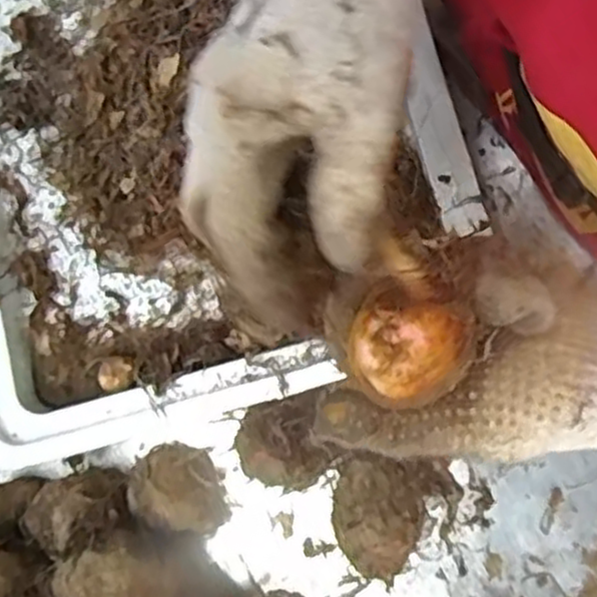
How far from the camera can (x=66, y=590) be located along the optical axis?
1.279 feet

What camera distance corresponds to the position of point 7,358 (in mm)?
436

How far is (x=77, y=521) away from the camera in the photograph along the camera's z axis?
1.370 ft

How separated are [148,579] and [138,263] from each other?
6.44 inches

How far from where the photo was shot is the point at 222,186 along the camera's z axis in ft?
0.825

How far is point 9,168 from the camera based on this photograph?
1.517 feet

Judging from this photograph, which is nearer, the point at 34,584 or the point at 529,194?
the point at 34,584

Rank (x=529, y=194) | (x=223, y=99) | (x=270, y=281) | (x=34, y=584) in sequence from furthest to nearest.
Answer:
1. (x=529, y=194)
2. (x=34, y=584)
3. (x=270, y=281)
4. (x=223, y=99)

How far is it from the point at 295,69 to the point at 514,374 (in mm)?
133

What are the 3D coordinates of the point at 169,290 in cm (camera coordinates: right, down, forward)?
(-7.4, -0.6, 44.7)

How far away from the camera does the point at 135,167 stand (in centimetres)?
43.6

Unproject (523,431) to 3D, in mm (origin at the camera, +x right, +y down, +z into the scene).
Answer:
(80, 46, 270)

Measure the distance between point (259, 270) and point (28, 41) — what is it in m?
0.285

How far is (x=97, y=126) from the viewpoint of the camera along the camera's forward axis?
44.1cm

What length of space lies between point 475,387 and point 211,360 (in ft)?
0.616

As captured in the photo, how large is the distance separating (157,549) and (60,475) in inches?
3.33

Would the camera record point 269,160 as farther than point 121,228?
No

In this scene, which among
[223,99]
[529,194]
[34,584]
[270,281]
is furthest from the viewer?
[529,194]

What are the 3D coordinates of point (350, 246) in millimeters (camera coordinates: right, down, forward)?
(18, -18, 258)

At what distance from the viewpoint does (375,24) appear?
0.240 metres

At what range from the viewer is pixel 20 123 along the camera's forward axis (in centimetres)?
45.8

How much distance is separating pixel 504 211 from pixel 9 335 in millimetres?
294

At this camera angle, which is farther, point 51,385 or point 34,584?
point 51,385
